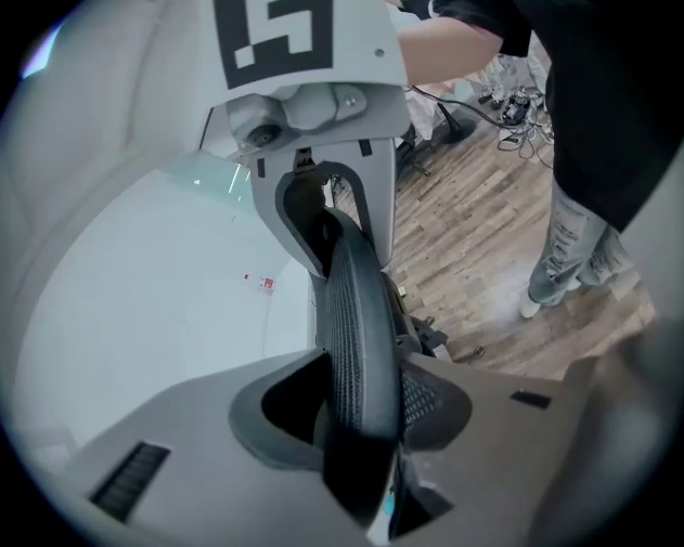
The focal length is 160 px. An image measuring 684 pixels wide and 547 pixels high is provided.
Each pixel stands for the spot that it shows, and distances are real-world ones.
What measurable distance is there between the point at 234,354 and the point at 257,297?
1.389 ft

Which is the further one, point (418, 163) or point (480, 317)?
point (418, 163)

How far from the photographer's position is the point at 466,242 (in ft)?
3.30

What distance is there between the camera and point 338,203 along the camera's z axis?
3.08m

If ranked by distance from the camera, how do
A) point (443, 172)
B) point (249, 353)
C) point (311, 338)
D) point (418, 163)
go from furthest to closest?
point (418, 163) → point (443, 172) → point (249, 353) → point (311, 338)

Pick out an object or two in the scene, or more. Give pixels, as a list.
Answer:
- dark mesh backrest (359,318)

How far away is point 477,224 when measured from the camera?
95.8 cm

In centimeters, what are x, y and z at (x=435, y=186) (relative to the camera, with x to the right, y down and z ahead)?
(91.7, -85.4, 135.9)

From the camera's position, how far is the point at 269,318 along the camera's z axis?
1.04 meters

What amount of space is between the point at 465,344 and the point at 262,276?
1508 mm

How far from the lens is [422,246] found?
1329mm

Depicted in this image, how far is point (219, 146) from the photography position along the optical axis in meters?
1.74

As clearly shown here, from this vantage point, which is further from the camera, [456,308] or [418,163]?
[418,163]

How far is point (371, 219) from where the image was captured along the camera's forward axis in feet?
0.34

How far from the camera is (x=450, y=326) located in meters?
0.95

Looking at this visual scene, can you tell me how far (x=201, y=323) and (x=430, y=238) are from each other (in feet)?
5.87

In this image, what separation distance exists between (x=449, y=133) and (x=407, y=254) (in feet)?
5.00

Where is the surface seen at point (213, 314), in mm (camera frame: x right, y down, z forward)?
(-818, 265, 873)
